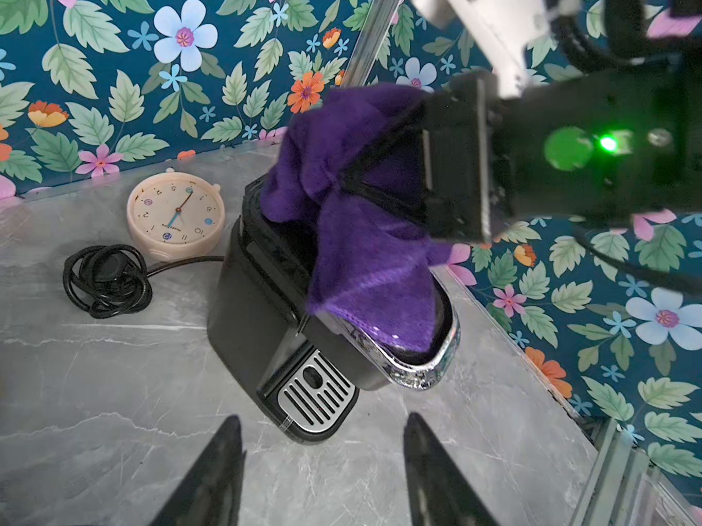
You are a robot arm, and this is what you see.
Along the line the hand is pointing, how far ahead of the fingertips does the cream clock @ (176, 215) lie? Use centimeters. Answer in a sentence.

In the gripper's forward direction, the gap from the tips to the cream clock @ (176, 215) measures 37.3 cm.

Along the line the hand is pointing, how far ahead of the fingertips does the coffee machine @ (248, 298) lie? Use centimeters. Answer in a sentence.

In the gripper's forward direction, the gap from the tips to the coffee machine @ (248, 298) measures 18.9 cm.

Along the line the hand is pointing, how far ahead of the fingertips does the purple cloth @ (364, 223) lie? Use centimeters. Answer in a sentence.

In the gripper's forward direction, the gap from the tips to the purple cloth @ (364, 223) measures 10.6 cm.

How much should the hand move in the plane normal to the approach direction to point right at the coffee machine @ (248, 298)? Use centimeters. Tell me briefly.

Go 7.3 cm left and 9.9 cm down.

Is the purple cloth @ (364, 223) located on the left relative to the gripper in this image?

No

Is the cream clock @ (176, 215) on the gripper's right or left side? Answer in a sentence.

Relative to the end effector, the cream clock @ (176, 215) falls on the left.

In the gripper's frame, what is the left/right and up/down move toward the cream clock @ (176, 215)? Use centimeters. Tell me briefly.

Go 21.0 cm left and 10.3 cm down.

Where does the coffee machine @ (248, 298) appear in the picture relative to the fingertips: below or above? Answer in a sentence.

In the picture, the coffee machine @ (248, 298) is above the fingertips.

